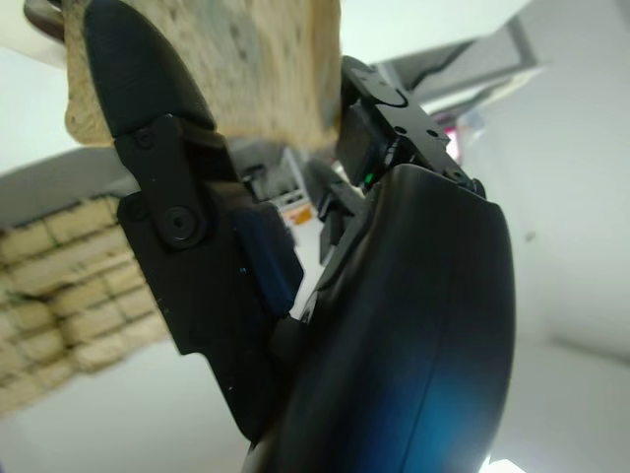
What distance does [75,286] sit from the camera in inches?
87.12

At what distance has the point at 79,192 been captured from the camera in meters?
1.997

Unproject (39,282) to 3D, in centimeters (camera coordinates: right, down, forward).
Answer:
(-181.5, 33.5, 199.1)

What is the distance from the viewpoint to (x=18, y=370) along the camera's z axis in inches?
72.92

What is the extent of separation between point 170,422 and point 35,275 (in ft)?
5.433

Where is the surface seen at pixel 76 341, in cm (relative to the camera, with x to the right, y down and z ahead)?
(-171.2, 80.5, 218.3)

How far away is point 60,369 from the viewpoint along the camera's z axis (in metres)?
2.006

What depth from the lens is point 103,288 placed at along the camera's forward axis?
225.4 centimetres

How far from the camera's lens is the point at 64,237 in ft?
6.663

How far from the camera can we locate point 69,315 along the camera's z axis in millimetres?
2213

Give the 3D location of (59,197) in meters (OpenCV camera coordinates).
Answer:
(-1.635, -0.235, 1.947)

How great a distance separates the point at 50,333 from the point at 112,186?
114.8 centimetres

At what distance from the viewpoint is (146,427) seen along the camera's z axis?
8.423 feet

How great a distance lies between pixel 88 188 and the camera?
79.17 inches
